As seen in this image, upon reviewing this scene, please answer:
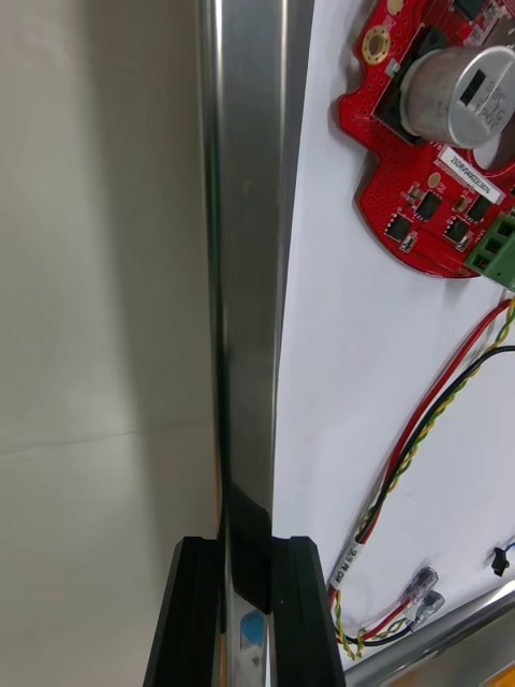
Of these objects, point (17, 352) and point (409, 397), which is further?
point (409, 397)

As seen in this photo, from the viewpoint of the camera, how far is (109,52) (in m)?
0.08

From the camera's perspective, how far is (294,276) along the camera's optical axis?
125mm

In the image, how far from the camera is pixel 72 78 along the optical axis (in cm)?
8.4

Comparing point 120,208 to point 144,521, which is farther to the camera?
point 144,521

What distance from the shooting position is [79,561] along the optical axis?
0.14 meters

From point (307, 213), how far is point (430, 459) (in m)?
0.13

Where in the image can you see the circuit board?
(429, 161)

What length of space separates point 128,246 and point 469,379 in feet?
0.48

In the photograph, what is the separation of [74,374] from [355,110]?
99 millimetres

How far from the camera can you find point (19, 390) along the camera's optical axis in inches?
4.21

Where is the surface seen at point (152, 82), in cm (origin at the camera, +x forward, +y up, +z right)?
(8.9, 5.5, -2.0)

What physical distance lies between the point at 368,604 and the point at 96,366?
0.699 feet

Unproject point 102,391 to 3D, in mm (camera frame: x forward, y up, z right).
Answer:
(115, -13, -40)

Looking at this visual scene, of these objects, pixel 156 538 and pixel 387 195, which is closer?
pixel 387 195

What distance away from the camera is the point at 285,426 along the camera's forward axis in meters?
0.15

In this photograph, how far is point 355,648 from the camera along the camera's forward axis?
0.25m

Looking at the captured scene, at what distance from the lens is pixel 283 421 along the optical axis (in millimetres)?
149
